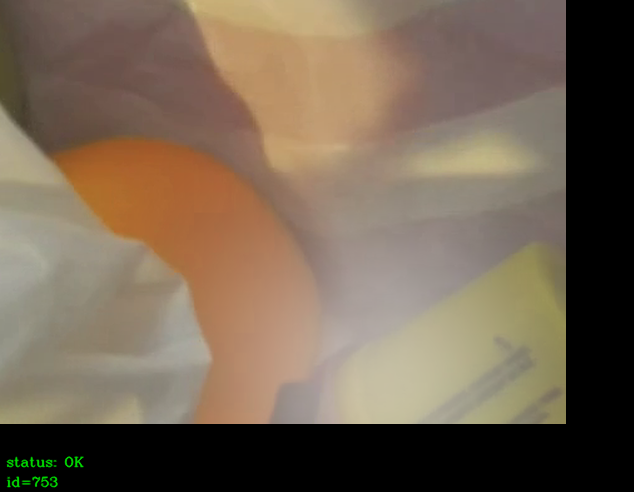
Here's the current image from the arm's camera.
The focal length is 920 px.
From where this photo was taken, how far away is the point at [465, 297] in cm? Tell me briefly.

18.0 cm, roughly.

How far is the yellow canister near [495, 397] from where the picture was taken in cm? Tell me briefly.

Close to 16.8 cm.

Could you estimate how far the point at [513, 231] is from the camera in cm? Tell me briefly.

That's 19.4 cm.

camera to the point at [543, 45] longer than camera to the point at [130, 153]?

No

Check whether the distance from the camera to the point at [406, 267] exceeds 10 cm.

Yes

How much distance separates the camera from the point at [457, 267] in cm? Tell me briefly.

20.2 cm from the camera.

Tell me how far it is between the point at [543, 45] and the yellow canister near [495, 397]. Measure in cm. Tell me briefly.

Straight line: 6.8 cm.

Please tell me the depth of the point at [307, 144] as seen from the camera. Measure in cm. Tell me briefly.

Roughly 20.1 cm from the viewpoint.

